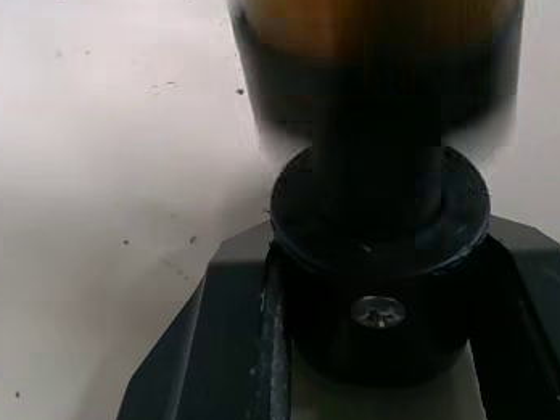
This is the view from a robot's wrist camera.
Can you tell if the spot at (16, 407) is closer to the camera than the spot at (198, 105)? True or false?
true

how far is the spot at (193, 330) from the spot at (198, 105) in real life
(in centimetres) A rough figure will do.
7

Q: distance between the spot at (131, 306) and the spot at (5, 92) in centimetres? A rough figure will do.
6

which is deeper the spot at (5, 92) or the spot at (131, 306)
spot at (5, 92)

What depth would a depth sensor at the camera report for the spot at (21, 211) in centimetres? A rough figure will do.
12

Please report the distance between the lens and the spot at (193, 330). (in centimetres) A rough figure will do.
7

